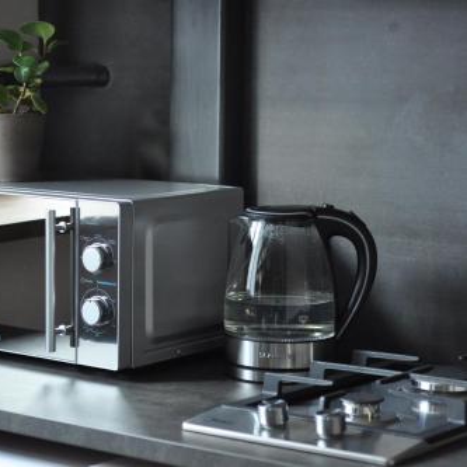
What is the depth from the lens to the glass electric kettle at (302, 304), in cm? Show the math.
Edges: (260, 205), (260, 382)
Actual size across the line of sight ≈ 25.9 cm
Size in the image = 382 - 205 = 177 px
Focal length ≈ 1930 px
Distance = focal length × actual size / size in the image = 1930 × 25.9 / 177 = 282.4 cm
